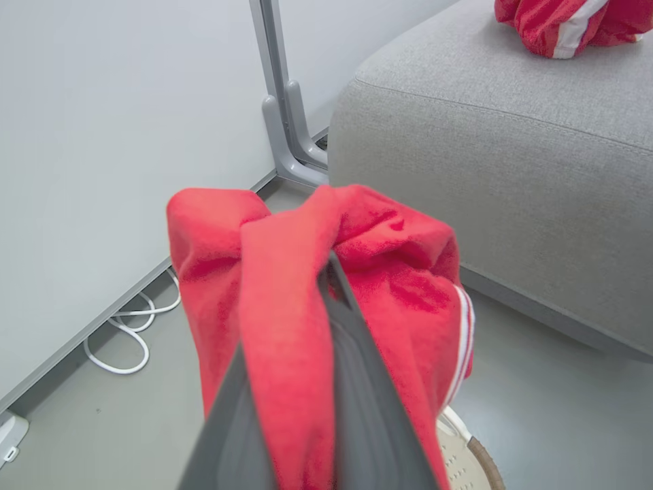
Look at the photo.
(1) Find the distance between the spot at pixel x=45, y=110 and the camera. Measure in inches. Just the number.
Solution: 14.8
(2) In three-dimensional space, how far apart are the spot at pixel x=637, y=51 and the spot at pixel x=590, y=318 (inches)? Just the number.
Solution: 12.1
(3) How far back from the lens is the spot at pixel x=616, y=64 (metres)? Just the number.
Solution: 0.345
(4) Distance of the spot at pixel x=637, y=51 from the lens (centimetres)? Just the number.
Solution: 35.4
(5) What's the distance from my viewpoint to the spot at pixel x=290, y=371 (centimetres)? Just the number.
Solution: 5.9
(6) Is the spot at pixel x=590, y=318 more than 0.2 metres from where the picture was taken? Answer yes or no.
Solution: Yes
